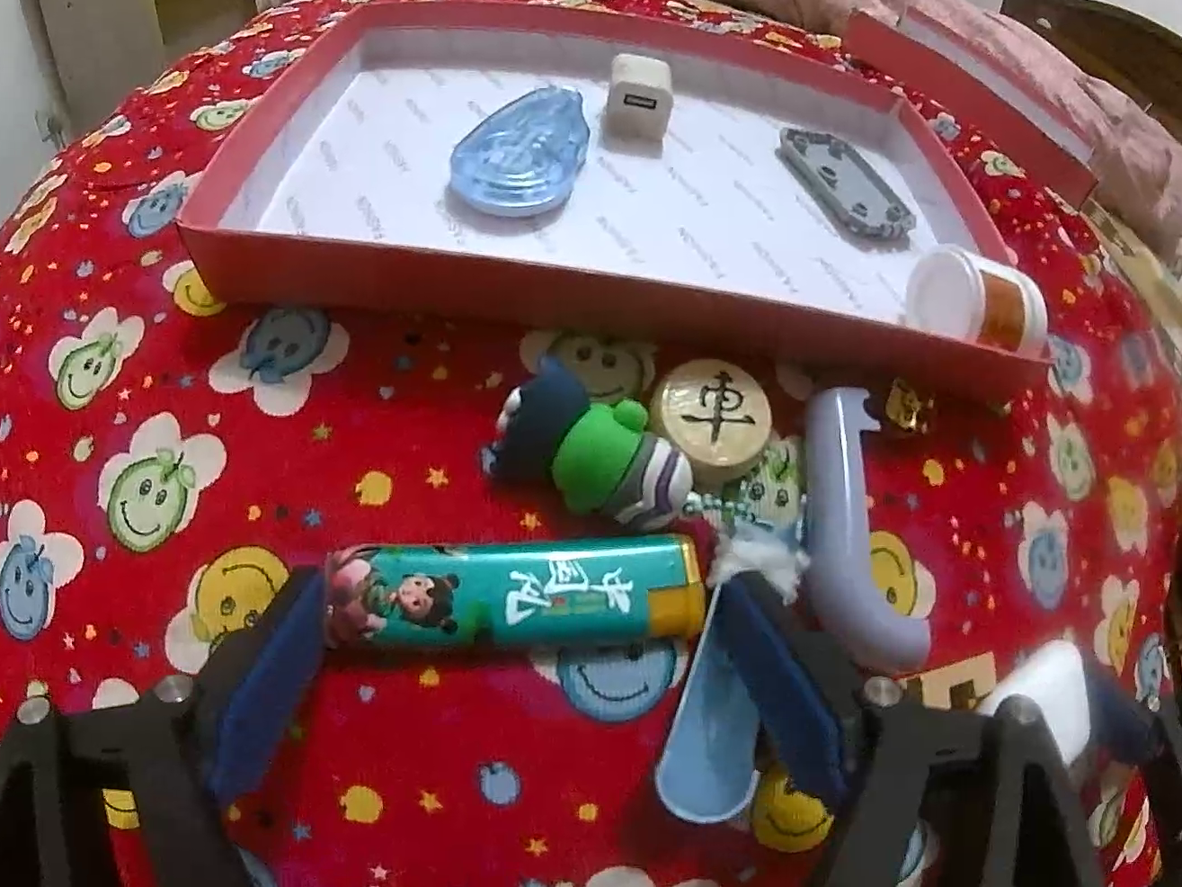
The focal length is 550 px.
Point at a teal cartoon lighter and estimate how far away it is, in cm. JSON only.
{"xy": [590, 592], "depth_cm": 10.8}
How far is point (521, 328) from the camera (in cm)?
14.8
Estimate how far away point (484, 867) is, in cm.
8.8
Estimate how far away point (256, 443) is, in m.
0.131
